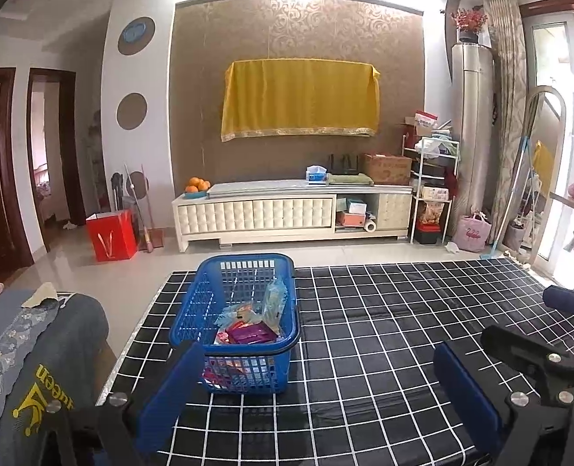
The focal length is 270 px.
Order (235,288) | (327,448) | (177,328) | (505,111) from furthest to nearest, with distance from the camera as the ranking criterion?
(505,111) > (235,288) > (177,328) > (327,448)

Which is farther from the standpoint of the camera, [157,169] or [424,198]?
[157,169]

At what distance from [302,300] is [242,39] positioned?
2047 millimetres

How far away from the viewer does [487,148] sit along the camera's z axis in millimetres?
1627

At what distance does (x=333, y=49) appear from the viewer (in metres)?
1.742

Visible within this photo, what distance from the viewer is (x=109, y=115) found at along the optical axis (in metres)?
1.831

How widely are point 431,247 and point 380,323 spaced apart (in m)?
1.648

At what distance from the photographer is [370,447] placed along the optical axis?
258 millimetres

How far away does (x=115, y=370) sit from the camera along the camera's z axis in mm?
400

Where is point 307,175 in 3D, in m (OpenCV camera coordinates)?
(0.138, -0.411, 1.904)

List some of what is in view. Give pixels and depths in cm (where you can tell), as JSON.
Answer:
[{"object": "blue plastic lattice basket", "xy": [238, 323], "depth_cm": 46.7}, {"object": "white grid", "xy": [380, 340], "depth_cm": 46.6}, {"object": "grey cushioned seat", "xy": [39, 354]}]

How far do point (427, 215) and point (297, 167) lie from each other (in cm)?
106.1

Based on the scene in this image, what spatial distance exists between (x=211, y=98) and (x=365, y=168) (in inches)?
52.06

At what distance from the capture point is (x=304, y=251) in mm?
1855

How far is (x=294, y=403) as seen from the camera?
13.66 inches

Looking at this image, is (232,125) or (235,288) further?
(232,125)

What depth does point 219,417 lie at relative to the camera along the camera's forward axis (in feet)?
1.055

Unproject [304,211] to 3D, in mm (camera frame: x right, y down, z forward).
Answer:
(116, -150, 1868)
